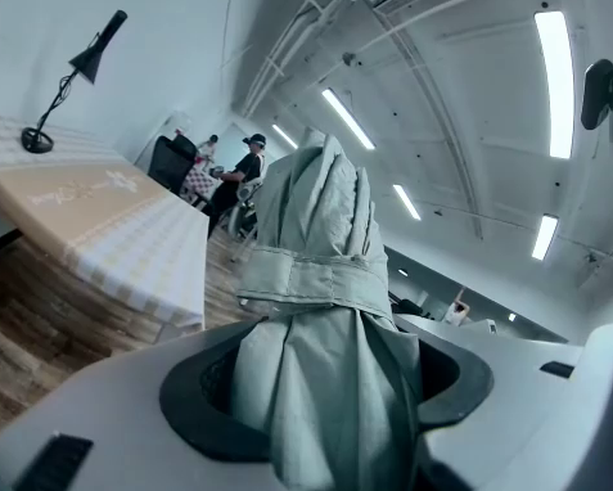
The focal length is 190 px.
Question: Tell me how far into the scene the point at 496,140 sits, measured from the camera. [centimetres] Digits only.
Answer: 157.2

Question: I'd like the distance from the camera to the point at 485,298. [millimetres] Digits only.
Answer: 3259

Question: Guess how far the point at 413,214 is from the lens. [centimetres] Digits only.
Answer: 383.0

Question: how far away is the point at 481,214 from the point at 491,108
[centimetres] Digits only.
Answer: 231.9

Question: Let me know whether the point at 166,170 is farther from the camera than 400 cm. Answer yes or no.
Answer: no

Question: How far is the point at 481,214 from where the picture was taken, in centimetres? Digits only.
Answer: 291.4

